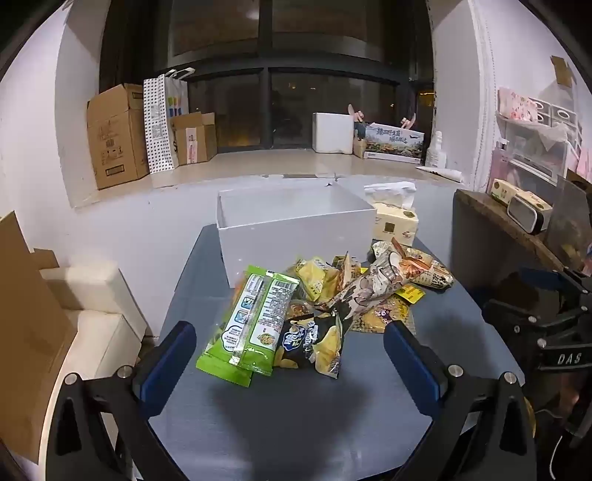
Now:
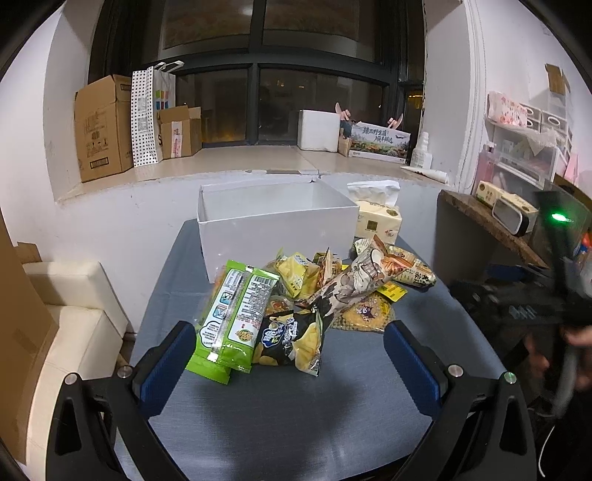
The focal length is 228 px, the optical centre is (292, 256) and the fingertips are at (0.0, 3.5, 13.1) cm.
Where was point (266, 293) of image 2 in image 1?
[287, 298]
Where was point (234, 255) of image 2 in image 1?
[254, 260]
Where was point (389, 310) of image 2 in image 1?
[407, 312]
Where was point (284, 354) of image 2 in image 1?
[305, 357]
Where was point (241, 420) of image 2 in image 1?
[261, 422]
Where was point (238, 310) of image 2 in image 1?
[259, 315]
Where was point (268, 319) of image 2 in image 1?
[288, 323]
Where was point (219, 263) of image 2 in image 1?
[240, 268]
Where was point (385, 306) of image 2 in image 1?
[403, 308]
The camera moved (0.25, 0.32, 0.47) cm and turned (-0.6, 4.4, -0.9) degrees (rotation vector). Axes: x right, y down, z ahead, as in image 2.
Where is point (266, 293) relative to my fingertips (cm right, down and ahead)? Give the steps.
In image 1: (287, 298)
Lens distortion: small
Corrected for the turn = (287, 298) rotated by (0.6, -4.4, 0.9) degrees = (269, 296)
Disparity in x = 269 − 266 = 3 px, too small to triangulate
Depth ≈ 29.7 cm
Right of the camera ≈ -3.4 cm
Down from the camera ≈ 5.0 cm
From the fingertips = (right, down, depth) − fingertips = (-3.4, 5.0, 29.7) − (0.0, 3.5, 13.1) = (-3.4, 1.5, 16.6) cm
If I closed now, would that point be between the fingertips? no
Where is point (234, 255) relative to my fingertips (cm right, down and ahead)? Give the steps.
In image 1: (254, 260)
Lens distortion: small
Corrected for the turn = (254, 260) rotated by (0.6, -4.4, 0.9) degrees = (236, 257)
Disparity in x = 236 − 234 = 2 px, too small to triangulate
Depth ≈ 36.5 cm
Right of the camera = (x − centre x) × depth ÷ focal length = (234 − 292) × 36.5 ÷ 228 = -9.3 cm
Down from the camera = (y − centre y) × depth ÷ focal length = (255 − 256) × 36.5 ÷ 228 = -0.2 cm
From the fingertips = (right, down, depth) − fingertips = (-9.3, -0.2, 36.5) − (0.0, 3.5, 13.1) = (-9.3, -3.7, 23.4) cm
If I closed now, would that point be between the fingertips? no
